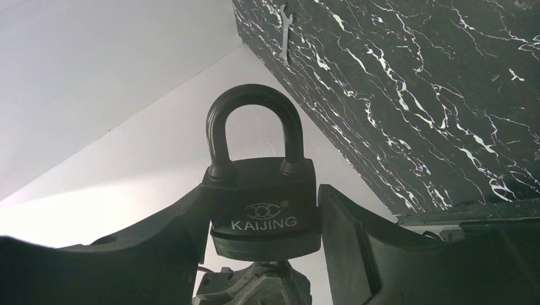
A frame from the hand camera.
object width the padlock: 0.06 meters.
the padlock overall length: 0.09 meters.
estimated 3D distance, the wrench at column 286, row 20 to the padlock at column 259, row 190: 0.51 meters.
